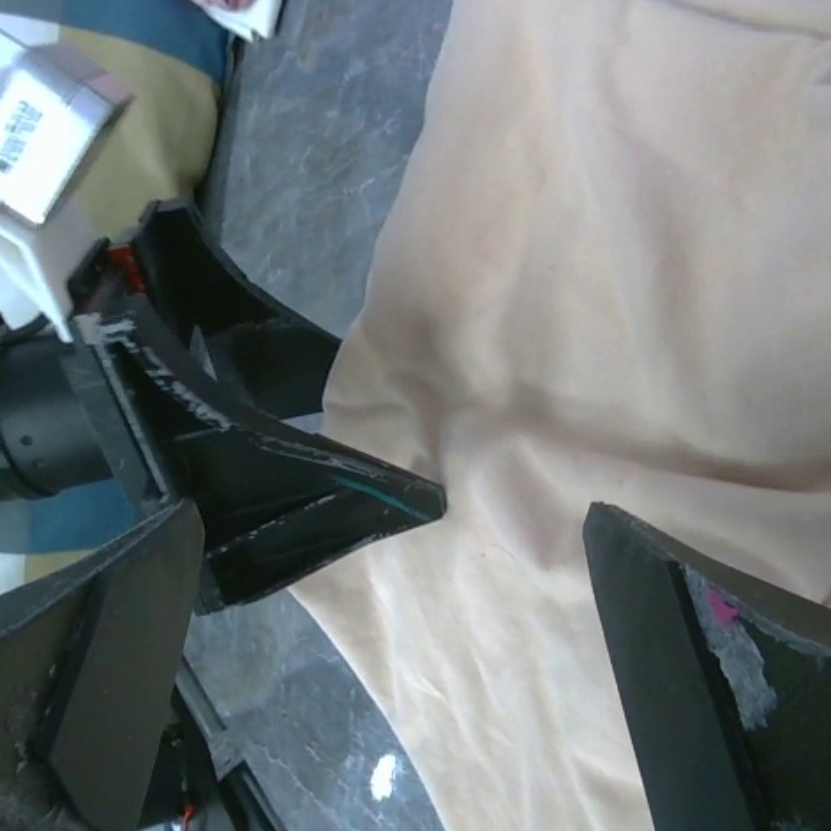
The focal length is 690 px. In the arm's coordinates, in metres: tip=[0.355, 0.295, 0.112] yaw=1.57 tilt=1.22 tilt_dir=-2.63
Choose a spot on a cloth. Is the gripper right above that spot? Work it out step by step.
Cloth: at (671, 291)
Spot straight below the gripper: (574, 514)
Offset right in the image ≈ 0.028 m
Offset up in the image ≈ 0.056 m
Image right, in the arm's axes = (cos(yaw), sin(yaw)) = (cos(1.57), sin(1.57)) = (0.001, 1.000)
Image up, in the arm's axes = (-sin(yaw), cos(yaw)) = (-1.000, 0.001)
Move = offset right × image right + offset up × image up = 0.028 × (0.001, 1.000) + 0.056 × (-1.000, 0.001) = (-0.056, 0.028) m
Target = tip + move = (0.355, 0.295) + (-0.056, 0.028) = (0.299, 0.323) m
Distance to move = √((-0.056)² + 0.028²) = 0.063 m
Lined up (within 0.02 m)? 0.063 ≥ 0.02, so no
